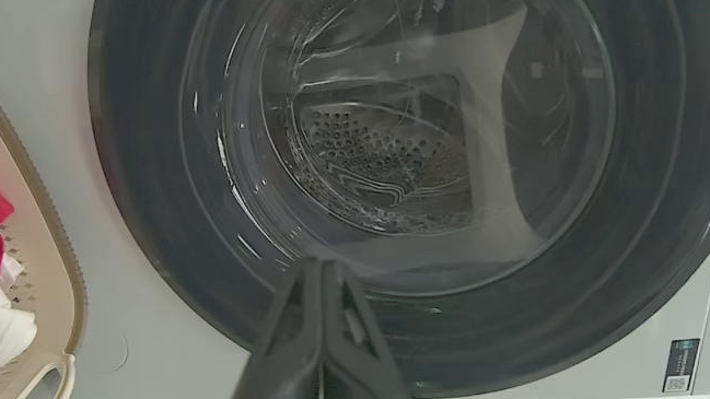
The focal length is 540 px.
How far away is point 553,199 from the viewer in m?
0.437

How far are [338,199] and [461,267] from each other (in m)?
0.125

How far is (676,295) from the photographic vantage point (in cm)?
43.9

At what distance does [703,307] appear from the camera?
441 millimetres

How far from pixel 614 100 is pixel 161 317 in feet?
1.493

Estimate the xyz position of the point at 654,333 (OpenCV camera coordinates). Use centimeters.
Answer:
(25.8, 11.7, 46.1)

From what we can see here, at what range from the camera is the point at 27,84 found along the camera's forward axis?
0.436 meters

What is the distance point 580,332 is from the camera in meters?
0.431

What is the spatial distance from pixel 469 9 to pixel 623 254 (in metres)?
0.218

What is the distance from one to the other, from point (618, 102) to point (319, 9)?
0.759 feet

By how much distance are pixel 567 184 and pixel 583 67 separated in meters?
0.090

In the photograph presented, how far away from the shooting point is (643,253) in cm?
40.2

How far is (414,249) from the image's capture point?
1.621 feet

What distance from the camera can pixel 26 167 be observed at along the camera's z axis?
0.444 m

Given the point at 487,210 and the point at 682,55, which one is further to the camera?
the point at 487,210

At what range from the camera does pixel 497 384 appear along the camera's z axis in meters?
0.448

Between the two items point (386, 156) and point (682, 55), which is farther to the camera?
point (386, 156)

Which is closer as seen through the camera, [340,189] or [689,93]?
[689,93]

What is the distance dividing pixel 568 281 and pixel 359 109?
0.724ft

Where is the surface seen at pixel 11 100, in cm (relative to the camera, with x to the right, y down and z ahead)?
(-29.3, -8.5, 44.3)

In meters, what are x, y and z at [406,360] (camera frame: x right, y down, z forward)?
(0.046, 0.144, 0.468)
